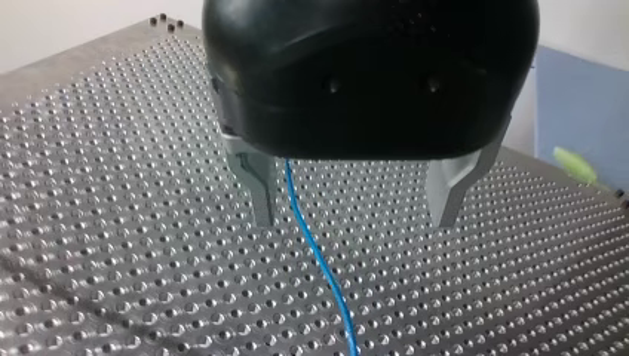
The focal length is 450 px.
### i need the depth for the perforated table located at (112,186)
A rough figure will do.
Looks like 396 mm.

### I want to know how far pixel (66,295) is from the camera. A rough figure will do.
It's roughly 302 mm from the lens.

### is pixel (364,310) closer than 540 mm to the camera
yes

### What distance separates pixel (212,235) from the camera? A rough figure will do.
About 383 mm.

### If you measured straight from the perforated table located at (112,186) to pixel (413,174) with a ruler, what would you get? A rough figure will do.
Around 345 mm, point to point.

